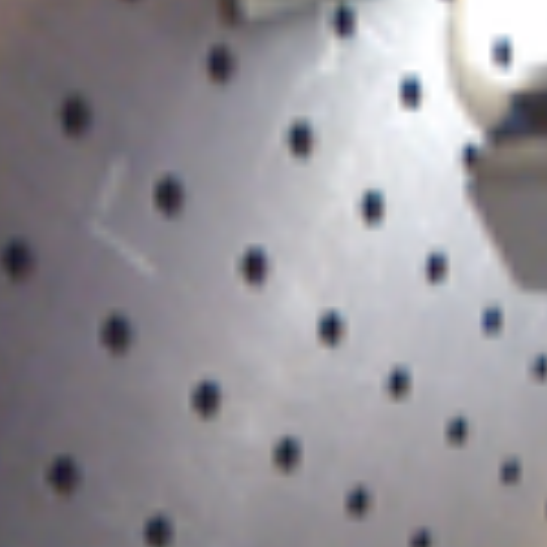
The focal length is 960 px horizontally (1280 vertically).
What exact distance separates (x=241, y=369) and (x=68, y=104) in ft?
0.19

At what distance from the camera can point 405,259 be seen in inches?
9.26

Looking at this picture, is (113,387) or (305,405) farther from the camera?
(305,405)

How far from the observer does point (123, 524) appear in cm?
19.7

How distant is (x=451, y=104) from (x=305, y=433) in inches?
2.88

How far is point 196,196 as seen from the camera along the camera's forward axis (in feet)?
0.66

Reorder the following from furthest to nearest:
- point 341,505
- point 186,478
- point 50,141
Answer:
point 341,505 > point 186,478 > point 50,141

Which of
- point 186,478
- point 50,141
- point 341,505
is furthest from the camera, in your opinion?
point 341,505

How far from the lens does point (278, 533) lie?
0.22m

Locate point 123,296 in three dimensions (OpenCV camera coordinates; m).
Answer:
(-0.031, 0.004, 0.194)

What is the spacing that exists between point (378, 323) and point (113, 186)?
74 millimetres

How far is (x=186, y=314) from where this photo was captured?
7.96 inches

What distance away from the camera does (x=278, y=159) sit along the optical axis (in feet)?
0.70

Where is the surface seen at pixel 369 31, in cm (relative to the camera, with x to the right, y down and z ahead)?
(2.3, -4.3, 22.4)

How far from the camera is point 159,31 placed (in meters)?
0.19

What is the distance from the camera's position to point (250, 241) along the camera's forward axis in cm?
21.0

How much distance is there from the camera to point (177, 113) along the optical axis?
0.648 ft

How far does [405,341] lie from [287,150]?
0.05 meters

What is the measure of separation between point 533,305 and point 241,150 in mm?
102

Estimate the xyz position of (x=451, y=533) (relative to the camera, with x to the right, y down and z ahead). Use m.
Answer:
(0.047, 0.053, 0.251)

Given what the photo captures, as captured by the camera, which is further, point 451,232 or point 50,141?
point 451,232

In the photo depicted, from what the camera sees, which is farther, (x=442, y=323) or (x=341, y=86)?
(x=442, y=323)
